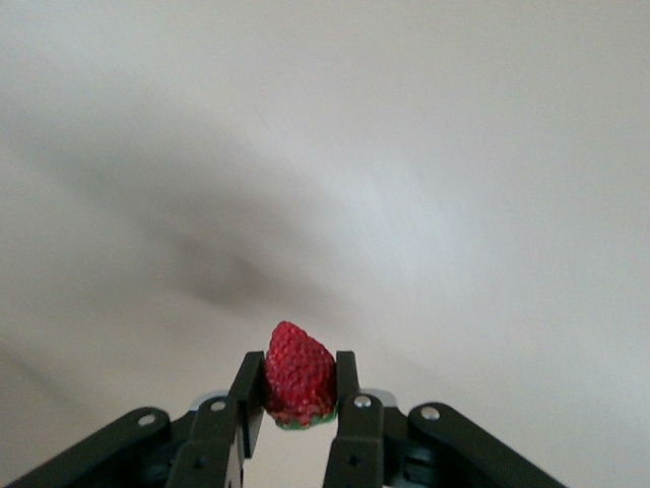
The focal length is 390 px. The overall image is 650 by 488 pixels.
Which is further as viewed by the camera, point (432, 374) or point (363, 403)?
point (432, 374)

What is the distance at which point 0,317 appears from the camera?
0.822ft

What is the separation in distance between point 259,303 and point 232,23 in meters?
0.18

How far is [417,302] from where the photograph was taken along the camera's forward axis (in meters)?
0.27

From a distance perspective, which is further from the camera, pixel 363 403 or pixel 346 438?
pixel 363 403

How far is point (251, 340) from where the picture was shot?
0.858 ft

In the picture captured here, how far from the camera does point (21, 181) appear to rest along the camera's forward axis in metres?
0.24

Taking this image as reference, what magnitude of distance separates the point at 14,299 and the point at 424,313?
26.7 centimetres

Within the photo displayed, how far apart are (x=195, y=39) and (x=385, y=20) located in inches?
4.73

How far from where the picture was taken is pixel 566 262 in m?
0.27

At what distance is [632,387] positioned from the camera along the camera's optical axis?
0.922ft

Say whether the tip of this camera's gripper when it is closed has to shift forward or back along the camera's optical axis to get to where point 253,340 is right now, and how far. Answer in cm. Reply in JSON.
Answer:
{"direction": "forward", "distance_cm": 9.8}

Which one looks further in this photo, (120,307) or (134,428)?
(120,307)

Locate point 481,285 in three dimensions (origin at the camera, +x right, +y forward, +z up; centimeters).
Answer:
(10.5, 26.8, -2.7)

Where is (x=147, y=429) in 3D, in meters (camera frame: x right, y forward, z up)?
(-0.049, 0.106, -0.050)

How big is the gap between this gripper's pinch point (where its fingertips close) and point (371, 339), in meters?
0.11

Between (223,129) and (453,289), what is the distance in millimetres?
184

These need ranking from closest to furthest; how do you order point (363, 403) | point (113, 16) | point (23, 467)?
point (363, 403) < point (113, 16) < point (23, 467)

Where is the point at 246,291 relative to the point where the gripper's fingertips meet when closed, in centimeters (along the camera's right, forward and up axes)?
(-4.3, 9.5, 3.0)

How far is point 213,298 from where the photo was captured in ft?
0.84

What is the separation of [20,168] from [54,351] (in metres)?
0.12

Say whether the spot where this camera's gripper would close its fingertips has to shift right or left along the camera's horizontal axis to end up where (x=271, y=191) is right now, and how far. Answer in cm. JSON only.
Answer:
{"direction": "left", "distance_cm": 2.5}

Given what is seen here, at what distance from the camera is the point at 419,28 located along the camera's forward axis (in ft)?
0.82

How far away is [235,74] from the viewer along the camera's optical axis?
0.25 metres

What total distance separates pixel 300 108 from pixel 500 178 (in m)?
0.14

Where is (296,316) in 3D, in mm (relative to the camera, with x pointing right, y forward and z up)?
(-21, 262, -47)

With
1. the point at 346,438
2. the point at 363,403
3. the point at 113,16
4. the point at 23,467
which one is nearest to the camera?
the point at 346,438
